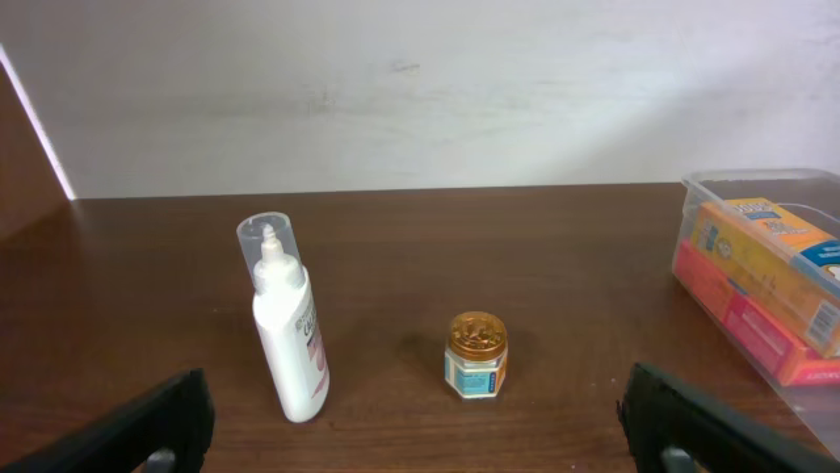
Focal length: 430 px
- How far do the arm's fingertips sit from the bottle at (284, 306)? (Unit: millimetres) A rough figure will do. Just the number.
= 164
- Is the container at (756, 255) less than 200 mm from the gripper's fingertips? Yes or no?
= No
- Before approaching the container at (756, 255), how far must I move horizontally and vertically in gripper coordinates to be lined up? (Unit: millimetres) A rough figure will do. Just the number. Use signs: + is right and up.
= (246, -76)
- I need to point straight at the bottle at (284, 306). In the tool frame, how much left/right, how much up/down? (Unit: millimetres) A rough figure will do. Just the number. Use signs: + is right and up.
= (-77, -69)
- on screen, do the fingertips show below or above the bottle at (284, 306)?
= Below
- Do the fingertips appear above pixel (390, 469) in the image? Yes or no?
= Yes
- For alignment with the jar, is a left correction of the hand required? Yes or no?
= No
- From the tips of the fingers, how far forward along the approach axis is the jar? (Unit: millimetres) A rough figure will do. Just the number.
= 151
